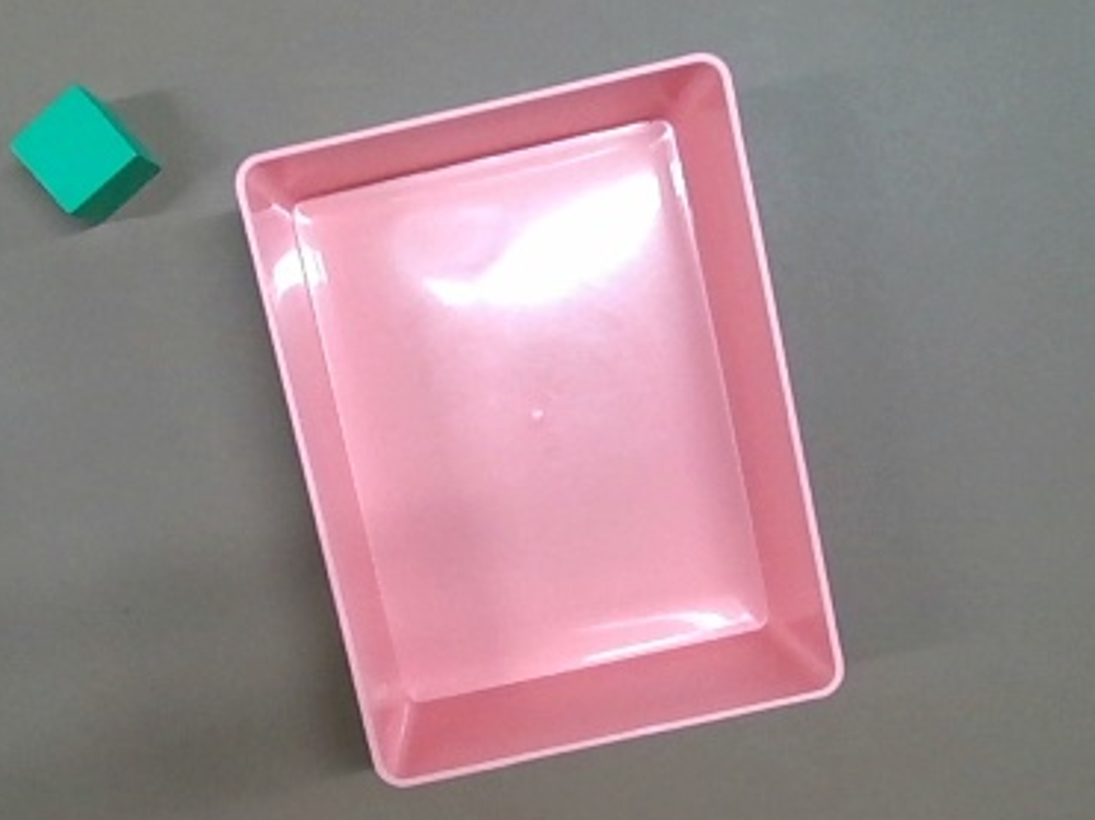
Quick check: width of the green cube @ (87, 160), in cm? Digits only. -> 6.1
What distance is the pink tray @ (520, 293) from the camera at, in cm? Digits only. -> 64.6
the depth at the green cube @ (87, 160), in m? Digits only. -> 0.592
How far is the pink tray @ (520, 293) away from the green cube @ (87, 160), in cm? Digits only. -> 24.2
